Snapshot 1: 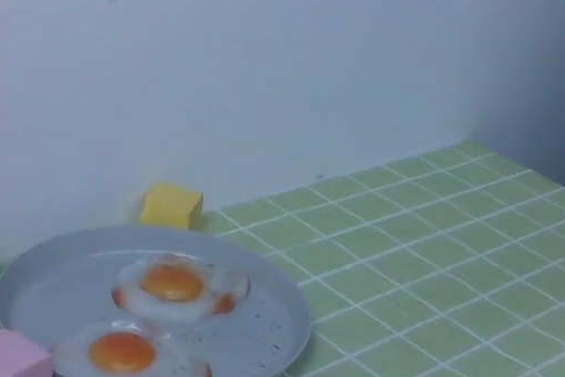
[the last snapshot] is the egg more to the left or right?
Left.

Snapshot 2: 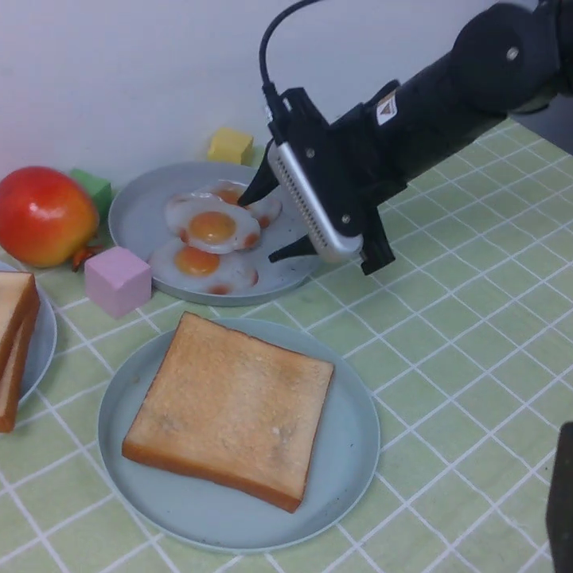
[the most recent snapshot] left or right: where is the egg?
Left.

